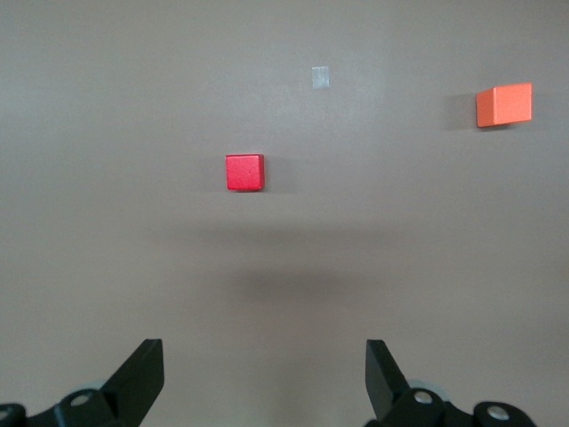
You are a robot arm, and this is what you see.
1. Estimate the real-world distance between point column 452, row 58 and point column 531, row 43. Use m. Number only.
0.108
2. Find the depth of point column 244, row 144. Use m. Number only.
0.526
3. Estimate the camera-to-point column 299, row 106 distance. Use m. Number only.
0.512
